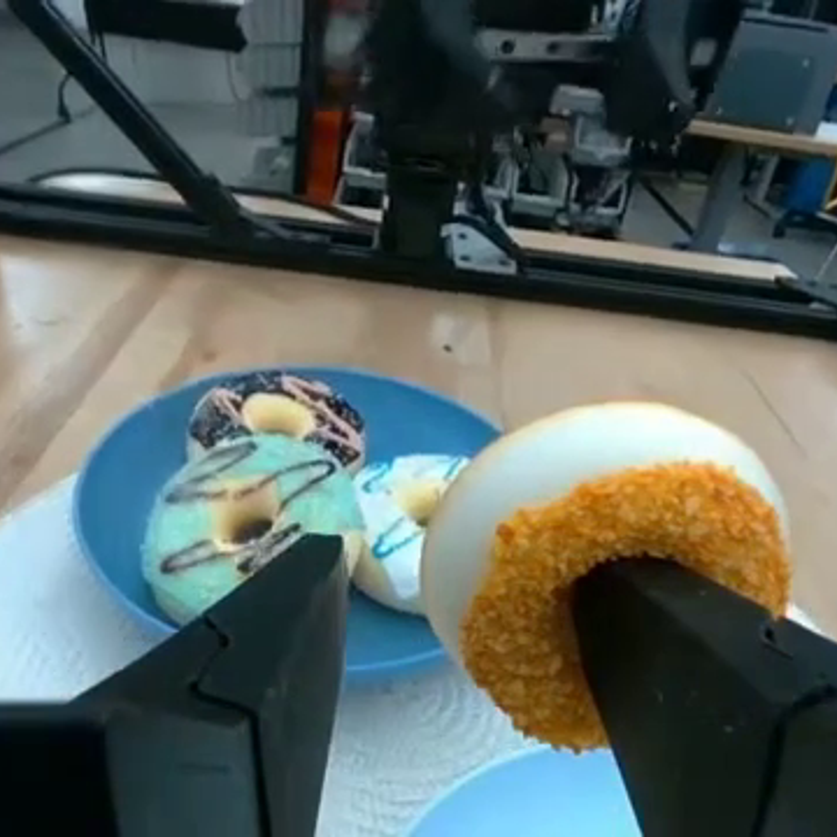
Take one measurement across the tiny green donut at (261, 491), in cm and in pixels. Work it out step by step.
True size ≈ 7.9 cm
Edge pixels: (142, 552), (351, 488)
Apparent size = √((351 − 142)² + (552 − 488)²) = 219 px
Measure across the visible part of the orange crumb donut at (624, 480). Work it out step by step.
True size ≈ 4.5 cm
Edge pixels: (456, 662), (747, 446)
Apparent size = √((747 − 456)² + (662 − 446)²) = 362 px
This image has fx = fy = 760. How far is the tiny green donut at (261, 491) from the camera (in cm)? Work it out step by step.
Distance from the camera = focal length × true size / apparent size = 760 × 7.9 / 219 = 27.4 cm
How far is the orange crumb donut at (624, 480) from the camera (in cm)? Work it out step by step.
Distance from the camera = focal length × true size / apparent size = 760 × 4.5 / 362 = 9.4 cm
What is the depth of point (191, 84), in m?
2.979
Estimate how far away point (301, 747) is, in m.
0.075
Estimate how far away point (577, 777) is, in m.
0.237
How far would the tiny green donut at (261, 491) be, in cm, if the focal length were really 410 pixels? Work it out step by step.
Distance from the camera = focal length × true size / apparent size = 410 × 7.9 / 219 = 14.8 cm
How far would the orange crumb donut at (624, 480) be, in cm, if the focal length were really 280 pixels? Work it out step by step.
Distance from the camera = focal length × true size / apparent size = 280 × 4.5 / 362 = 3.5 cm
